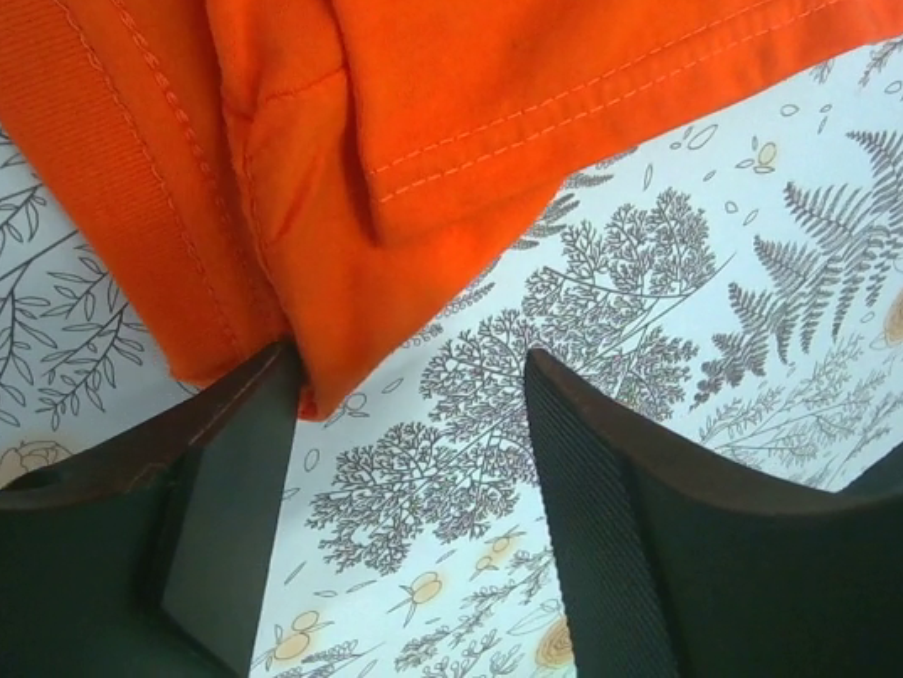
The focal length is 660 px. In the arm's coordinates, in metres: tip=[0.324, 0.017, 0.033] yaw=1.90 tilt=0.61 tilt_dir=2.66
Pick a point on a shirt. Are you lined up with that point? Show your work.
Shirt: at (392, 90)
Spot straight below the gripper: (402, 356)
Error right in the picture ≈ -0.001 m
Error up in the picture ≈ 0.059 m
Picture right, in the arm's axes = (cos(yaw), sin(yaw)) = (cos(1.90), sin(1.90)) = (-0.323, 0.946)
Picture up, in the arm's axes = (-sin(yaw), cos(yaw)) = (-0.946, -0.323)
Move = error right × picture right + error up × picture up = -0.001 × (-0.323, 0.946) + 0.059 × (-0.946, -0.323) = (-0.055, -0.020) m
New position = tip + move = (0.324, 0.017) + (-0.055, -0.020) = (0.269, -0.003) m
Length of the move = √((-0.055)² + (-0.020)²) = 0.059 m
Lined up (within 0.02 m)? 0.059 ≥ 0.02, so no
